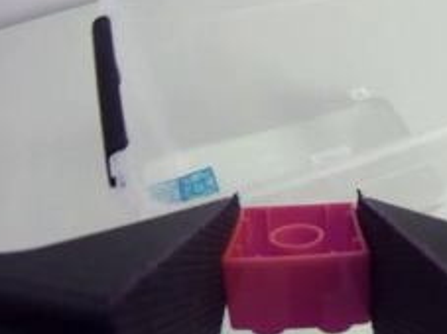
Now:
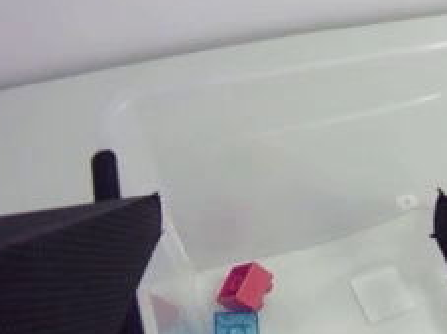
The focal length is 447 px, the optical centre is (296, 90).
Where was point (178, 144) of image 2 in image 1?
[158, 25]
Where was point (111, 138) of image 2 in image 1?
[107, 9]
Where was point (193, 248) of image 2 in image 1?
[176, 127]
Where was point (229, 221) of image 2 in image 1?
[203, 97]
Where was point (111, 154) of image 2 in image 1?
[107, 19]
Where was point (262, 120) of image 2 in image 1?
[223, 5]
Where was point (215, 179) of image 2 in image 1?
[189, 57]
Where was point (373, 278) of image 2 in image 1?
[329, 154]
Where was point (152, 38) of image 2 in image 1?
out of view
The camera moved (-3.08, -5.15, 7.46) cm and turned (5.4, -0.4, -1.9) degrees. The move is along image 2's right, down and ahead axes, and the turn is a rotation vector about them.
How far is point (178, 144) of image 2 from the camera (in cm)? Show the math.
Same point in image 1: (158, 25)
Lens distortion: too large to triangulate
Estimated depth: about 24.1 cm
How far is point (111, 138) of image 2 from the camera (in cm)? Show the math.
Same point in image 1: (107, 9)
Lens distortion: too large to triangulate
Estimated depth: about 19.4 cm
